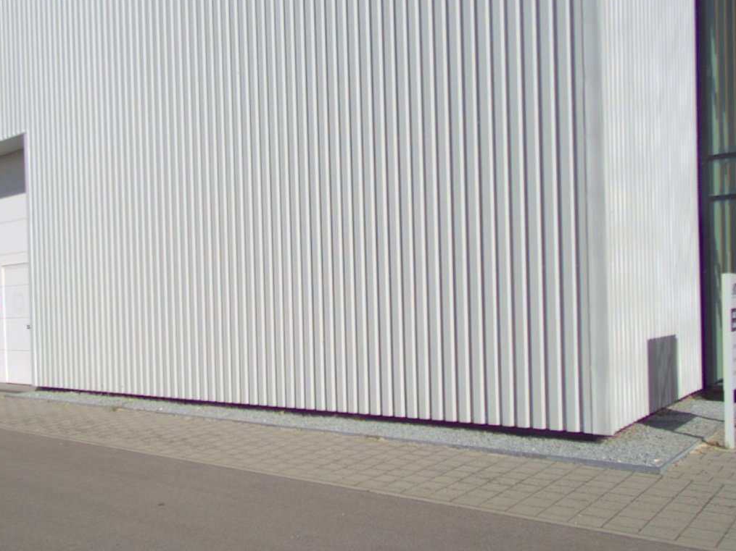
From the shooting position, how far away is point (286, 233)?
8508 mm

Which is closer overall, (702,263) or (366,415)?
(366,415)

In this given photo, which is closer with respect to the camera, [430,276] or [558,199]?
[558,199]

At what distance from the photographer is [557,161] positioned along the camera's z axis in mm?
6746

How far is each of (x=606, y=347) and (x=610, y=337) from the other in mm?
97

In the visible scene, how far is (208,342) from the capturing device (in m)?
9.21

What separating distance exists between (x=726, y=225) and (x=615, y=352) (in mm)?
4072

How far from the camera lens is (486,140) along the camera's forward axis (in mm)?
7118

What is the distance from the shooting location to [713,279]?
379 inches

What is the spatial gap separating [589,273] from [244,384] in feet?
14.1

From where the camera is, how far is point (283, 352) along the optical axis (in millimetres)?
8508

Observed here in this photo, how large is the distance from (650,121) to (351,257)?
328 centimetres

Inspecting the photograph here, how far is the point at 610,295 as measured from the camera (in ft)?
21.3

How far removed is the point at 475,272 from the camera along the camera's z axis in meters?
7.21

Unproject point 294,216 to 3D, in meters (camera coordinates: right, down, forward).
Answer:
(-0.87, -0.68, 8.43)

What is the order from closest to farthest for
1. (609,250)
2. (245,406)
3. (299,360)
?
(609,250) → (299,360) → (245,406)

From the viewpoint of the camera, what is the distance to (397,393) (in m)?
7.68

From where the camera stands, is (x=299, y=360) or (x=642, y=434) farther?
(x=299, y=360)

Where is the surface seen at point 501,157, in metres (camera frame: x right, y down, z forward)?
(1.23, -1.07, 7.08)

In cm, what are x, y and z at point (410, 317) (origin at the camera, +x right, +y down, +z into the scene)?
(42, 43, 758)

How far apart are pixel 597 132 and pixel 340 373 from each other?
3.53 m

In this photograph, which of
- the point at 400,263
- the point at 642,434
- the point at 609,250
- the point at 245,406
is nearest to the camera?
the point at 609,250

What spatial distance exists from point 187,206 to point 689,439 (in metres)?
6.34
